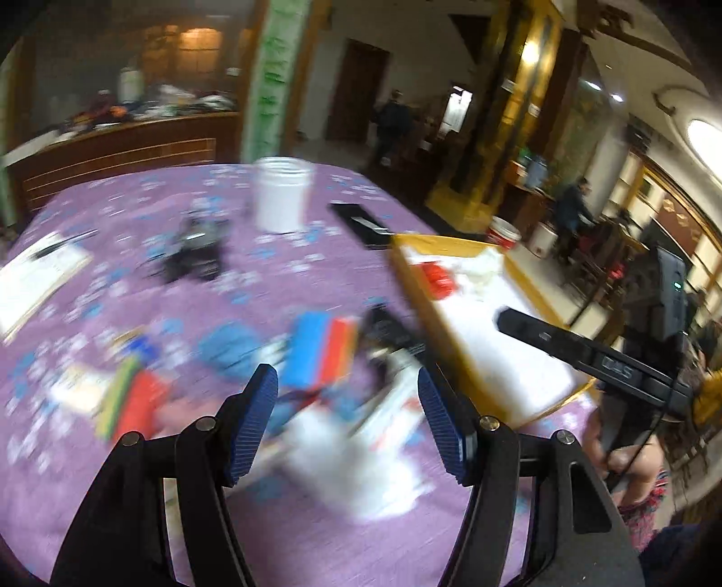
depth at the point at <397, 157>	3220 millimeters
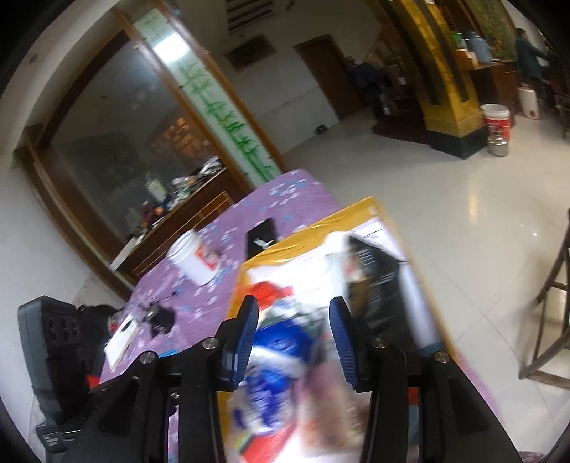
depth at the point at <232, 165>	1212 millimeters
